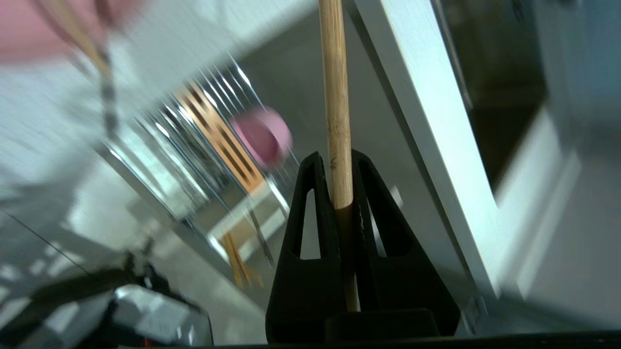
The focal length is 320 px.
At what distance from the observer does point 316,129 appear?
2.337 ft

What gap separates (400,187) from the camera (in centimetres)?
67.9

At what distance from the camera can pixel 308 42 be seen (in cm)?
55.5
